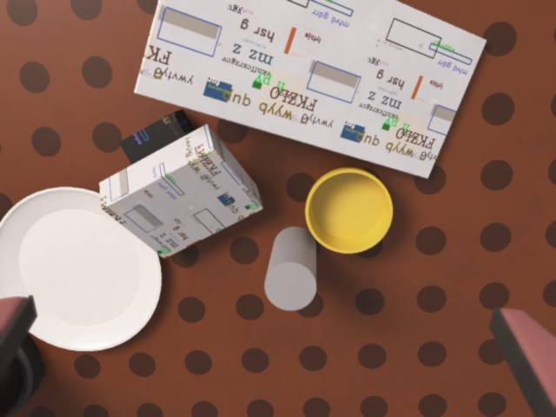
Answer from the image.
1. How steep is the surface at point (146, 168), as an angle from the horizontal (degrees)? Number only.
51
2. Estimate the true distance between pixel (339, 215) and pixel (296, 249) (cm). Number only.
6
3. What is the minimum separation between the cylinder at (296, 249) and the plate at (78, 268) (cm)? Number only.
9
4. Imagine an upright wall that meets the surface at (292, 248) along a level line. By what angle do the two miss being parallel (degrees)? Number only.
0
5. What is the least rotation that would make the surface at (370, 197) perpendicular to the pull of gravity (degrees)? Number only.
0
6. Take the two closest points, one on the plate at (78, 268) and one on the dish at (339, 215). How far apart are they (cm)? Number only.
12
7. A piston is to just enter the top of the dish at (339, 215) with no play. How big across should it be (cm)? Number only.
6
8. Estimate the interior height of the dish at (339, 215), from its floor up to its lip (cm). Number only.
2
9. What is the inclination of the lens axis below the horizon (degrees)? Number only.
75
